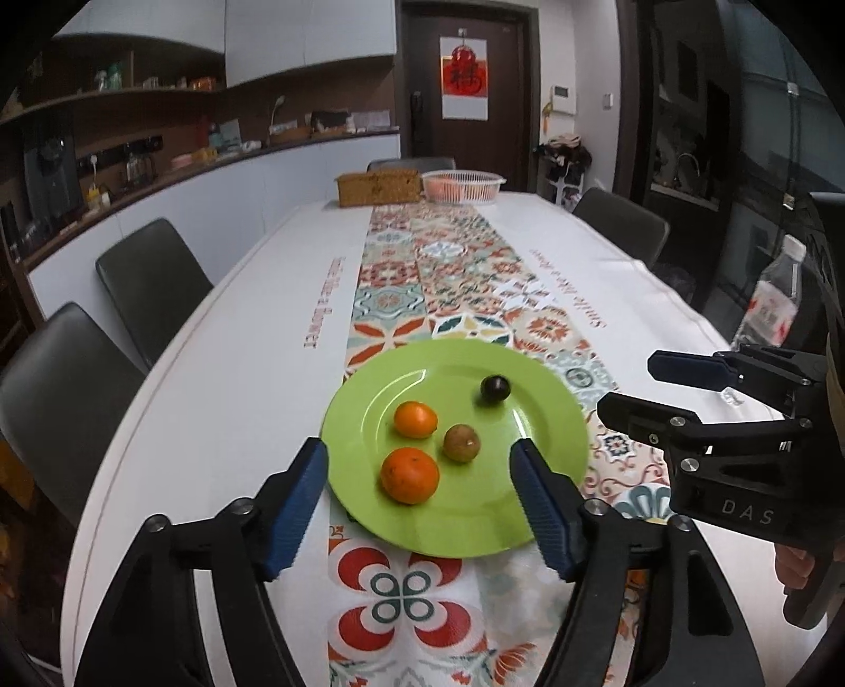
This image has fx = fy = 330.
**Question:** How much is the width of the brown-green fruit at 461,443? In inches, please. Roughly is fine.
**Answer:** I'd say 1 in.

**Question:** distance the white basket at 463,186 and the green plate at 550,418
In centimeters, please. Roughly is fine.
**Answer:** 83 cm or so.

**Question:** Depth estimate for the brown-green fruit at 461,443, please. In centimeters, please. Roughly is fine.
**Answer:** Around 23 cm.

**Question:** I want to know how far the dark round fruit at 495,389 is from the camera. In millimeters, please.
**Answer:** Depth: 271 mm.

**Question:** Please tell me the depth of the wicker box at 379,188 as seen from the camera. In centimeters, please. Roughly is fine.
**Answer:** It's 87 cm away.

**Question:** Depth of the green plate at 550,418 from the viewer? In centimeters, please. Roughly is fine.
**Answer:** 26 cm from the camera.

